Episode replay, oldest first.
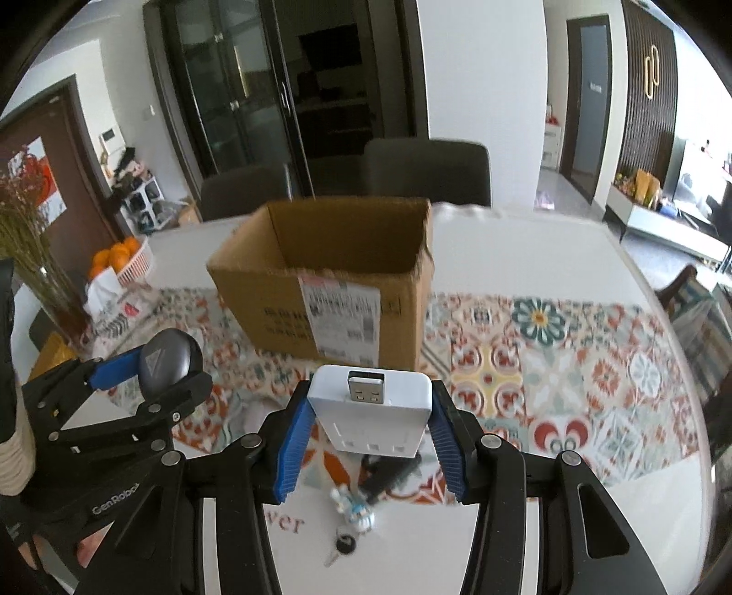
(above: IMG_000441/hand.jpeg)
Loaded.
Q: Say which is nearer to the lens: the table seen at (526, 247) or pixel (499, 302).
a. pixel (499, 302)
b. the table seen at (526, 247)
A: a
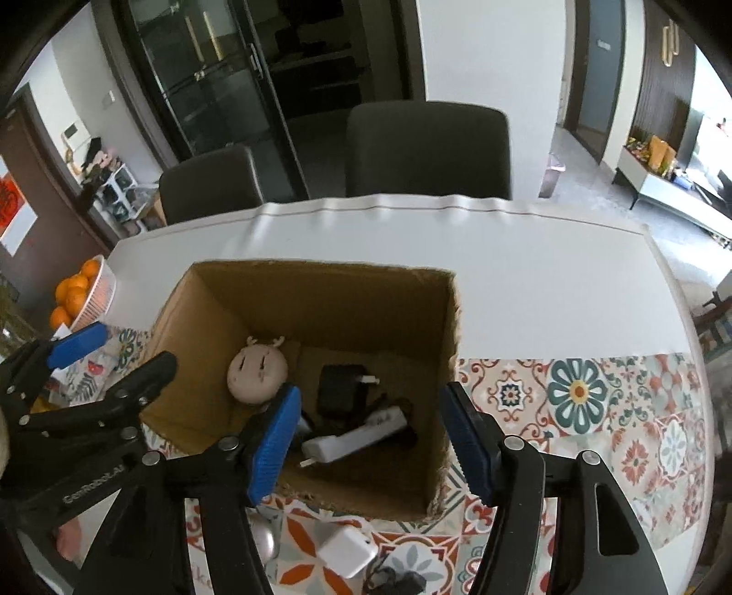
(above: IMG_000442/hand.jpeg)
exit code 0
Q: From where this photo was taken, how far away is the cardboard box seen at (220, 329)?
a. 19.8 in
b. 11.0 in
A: b
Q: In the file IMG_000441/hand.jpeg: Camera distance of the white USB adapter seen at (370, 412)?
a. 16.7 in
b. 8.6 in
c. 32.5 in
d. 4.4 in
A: d
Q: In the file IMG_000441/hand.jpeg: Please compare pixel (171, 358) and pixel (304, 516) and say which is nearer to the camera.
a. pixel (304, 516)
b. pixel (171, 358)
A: b
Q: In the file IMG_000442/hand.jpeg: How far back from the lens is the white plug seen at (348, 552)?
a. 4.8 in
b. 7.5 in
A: b
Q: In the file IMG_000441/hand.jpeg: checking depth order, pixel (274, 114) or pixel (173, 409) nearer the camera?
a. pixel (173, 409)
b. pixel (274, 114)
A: a
